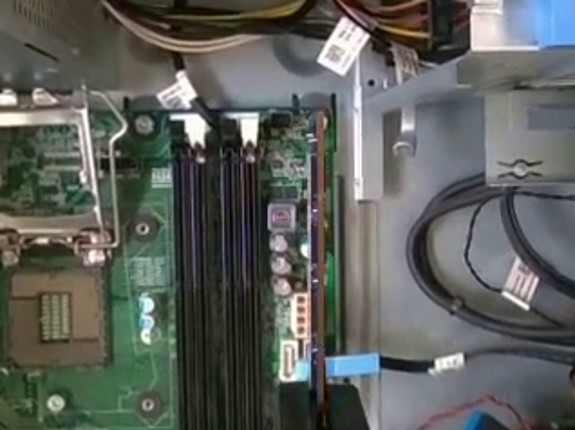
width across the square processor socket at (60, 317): 40 mm
